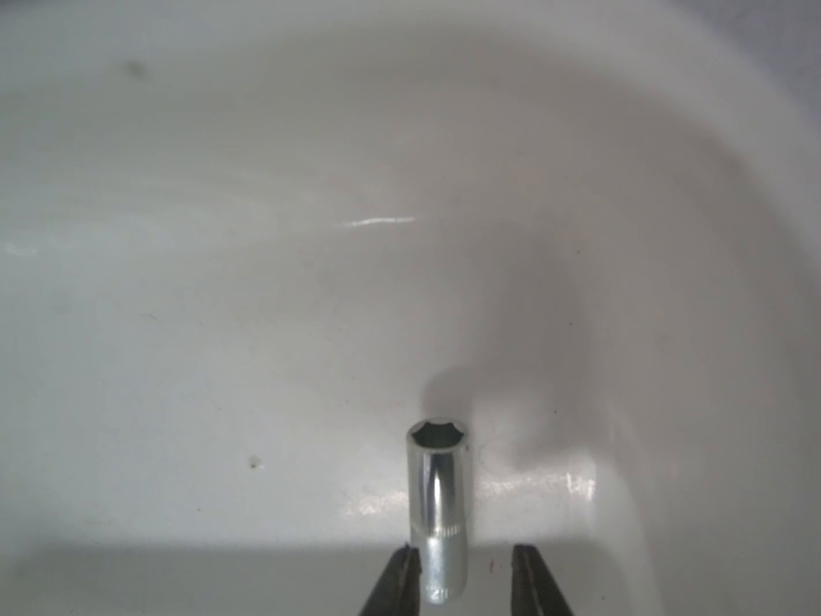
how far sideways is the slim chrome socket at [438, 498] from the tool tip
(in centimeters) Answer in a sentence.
I need to move sideways to line up with the slim chrome socket at [438, 498], and the move is 0.9cm left.

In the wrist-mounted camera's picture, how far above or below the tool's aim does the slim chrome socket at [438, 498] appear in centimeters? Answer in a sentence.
In the tool frame, the up-or-down offset from the tool line to the slim chrome socket at [438, 498] is 0.4cm up.

